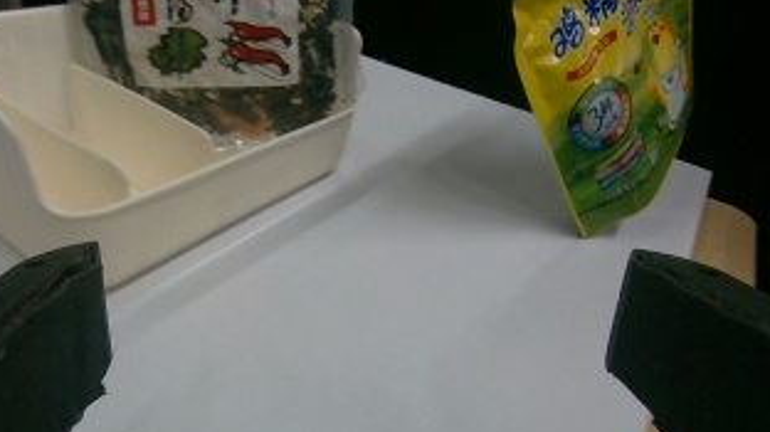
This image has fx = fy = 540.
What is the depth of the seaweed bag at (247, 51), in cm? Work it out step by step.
Actual size: about 14.8 cm
Opposite edges: (99, 51), (349, 51)
Size in the image = 349 - 99 = 250 px
Depth = focal length * actual size / size in the image = 540 * 14.8 / 250 = 32.0 cm
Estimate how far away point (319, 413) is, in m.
0.215
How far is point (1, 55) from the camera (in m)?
0.289
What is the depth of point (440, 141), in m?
0.448
